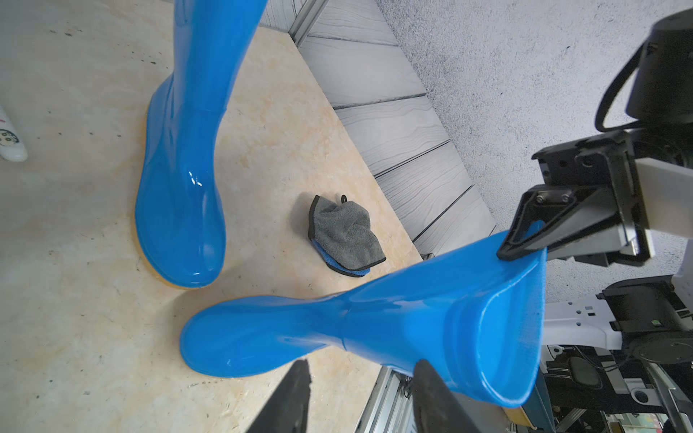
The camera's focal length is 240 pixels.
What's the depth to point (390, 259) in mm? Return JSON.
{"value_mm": 606}
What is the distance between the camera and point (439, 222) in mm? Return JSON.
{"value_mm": 725}
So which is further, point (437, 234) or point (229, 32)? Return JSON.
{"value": "point (437, 234)"}
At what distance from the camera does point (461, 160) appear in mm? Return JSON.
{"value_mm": 649}
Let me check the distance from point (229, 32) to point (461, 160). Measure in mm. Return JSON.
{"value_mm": 615}
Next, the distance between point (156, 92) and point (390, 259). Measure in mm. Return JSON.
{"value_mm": 515}
